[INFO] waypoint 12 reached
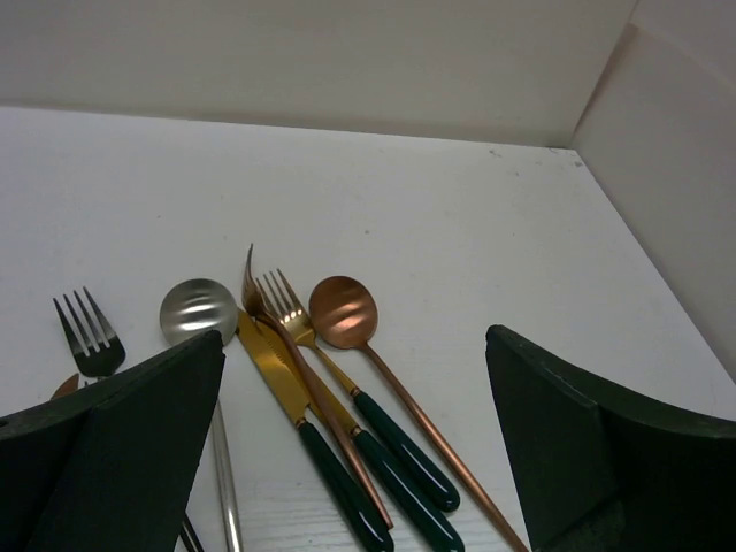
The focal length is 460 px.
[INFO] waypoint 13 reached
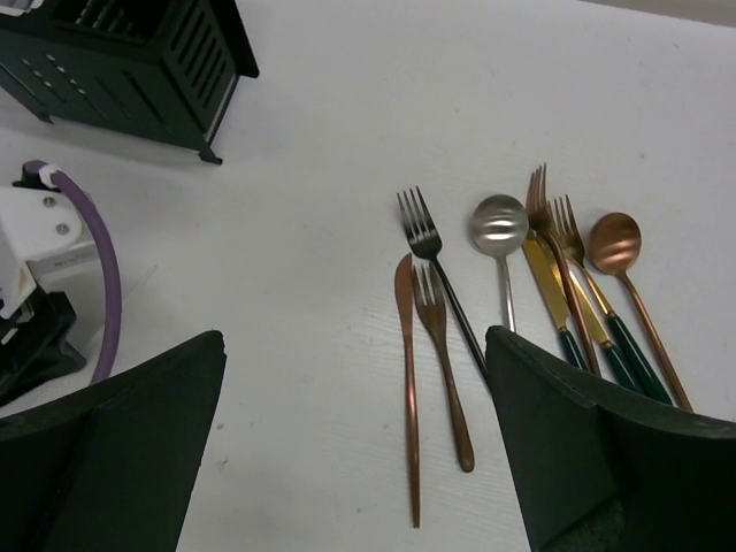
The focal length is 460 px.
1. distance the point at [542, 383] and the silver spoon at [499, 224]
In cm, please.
About 29 centimeters.
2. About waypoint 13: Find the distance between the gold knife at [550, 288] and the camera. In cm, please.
About 38 centimeters.
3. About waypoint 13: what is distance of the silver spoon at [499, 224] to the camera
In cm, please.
About 37 centimeters.
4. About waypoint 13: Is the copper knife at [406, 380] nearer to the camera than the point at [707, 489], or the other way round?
The point at [707, 489].
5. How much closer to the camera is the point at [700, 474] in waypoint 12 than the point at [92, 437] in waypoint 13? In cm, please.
3 centimeters.
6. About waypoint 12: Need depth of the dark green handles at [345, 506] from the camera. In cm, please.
About 24 centimeters.
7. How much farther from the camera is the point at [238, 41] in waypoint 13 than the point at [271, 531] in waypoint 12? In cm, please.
17 centimeters.
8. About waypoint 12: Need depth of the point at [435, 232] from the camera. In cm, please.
About 41 centimeters.
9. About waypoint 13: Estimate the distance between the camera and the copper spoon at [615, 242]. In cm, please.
About 37 centimeters.
